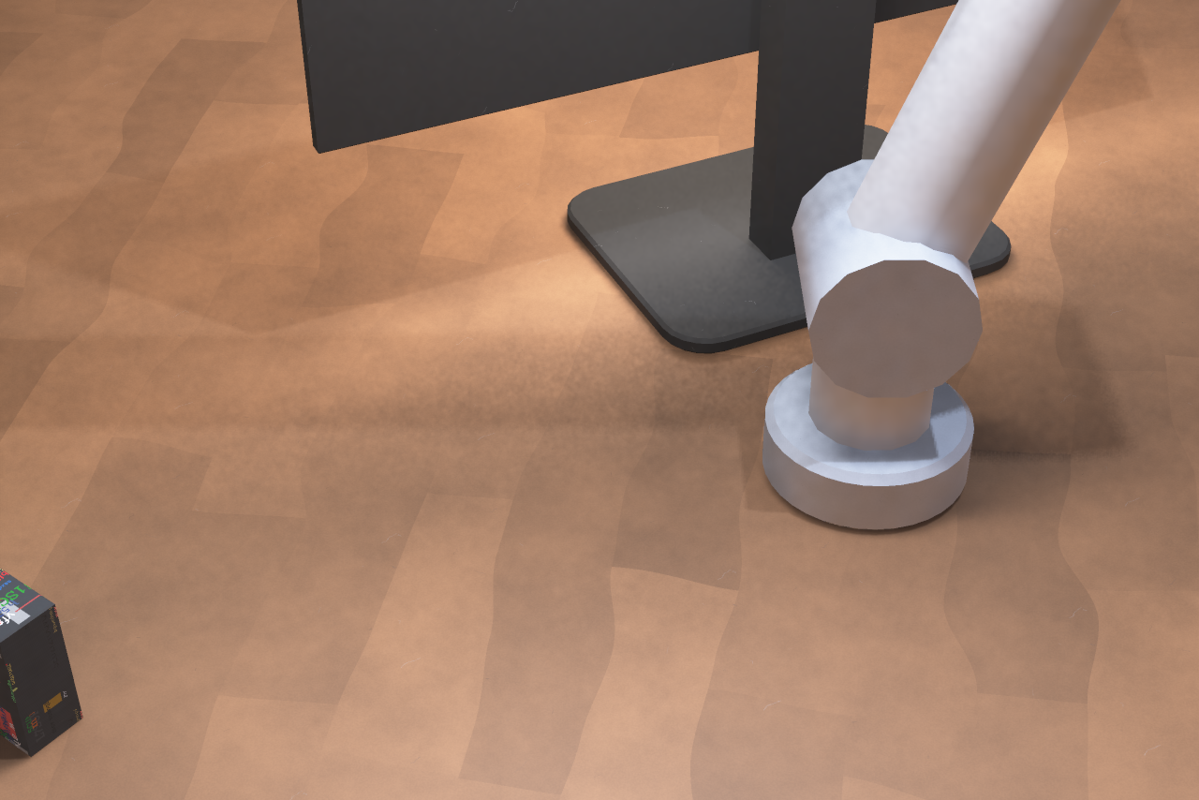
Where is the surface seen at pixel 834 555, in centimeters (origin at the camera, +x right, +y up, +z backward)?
(11.1, -7.3, -90.4)

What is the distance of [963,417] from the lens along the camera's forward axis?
929mm

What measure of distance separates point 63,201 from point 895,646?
588 mm

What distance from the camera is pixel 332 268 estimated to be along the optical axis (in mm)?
1094

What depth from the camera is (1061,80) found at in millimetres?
794

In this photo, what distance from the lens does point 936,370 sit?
86.5 centimetres

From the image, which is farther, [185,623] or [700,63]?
[700,63]

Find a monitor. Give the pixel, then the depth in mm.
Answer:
[659,221], 1113 mm

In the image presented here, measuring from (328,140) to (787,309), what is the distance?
26.8cm

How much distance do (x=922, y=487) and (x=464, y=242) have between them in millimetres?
341

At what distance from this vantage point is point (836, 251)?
0.850m

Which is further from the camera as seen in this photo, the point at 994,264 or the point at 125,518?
the point at 994,264

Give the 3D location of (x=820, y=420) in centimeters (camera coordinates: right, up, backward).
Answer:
(10.5, -1.0, -91.7)

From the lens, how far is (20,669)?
78.1 cm

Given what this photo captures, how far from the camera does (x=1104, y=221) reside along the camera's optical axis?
3.706 feet

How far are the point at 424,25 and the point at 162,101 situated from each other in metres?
0.375

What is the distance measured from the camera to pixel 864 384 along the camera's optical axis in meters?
0.869

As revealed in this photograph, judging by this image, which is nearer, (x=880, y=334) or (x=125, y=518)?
(x=880, y=334)
